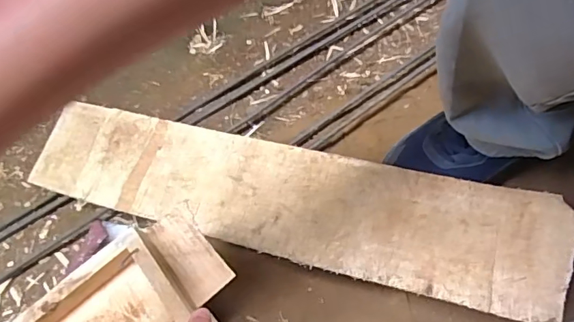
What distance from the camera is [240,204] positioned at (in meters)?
0.575

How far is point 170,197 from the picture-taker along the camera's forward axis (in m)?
0.607

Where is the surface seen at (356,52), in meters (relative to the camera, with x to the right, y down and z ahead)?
(0.101, -0.159, 0.692)

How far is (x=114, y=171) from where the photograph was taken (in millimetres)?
646

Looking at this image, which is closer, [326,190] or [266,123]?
[326,190]

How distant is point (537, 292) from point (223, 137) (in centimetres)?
39.1

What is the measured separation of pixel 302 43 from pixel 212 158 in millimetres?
221

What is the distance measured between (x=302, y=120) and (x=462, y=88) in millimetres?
293

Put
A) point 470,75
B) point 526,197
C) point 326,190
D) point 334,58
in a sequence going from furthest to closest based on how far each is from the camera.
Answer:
point 334,58
point 326,190
point 526,197
point 470,75

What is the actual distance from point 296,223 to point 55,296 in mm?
252

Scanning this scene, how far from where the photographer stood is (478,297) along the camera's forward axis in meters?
0.457

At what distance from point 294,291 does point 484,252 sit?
8.28 inches

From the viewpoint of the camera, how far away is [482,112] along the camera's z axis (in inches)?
17.37

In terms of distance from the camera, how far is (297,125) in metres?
0.655

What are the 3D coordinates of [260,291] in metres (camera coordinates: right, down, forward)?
(-0.030, 0.150, 0.550)

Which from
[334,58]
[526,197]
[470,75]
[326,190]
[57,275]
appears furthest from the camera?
[334,58]

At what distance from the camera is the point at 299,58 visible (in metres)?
0.691

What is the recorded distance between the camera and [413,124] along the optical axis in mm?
627

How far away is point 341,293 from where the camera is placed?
0.535 meters

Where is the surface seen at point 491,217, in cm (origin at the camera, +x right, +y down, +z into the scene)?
(20.9, 5.8, 48.2)

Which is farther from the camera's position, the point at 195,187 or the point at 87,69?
the point at 195,187

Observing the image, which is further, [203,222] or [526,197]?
[203,222]

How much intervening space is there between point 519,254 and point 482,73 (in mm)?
192
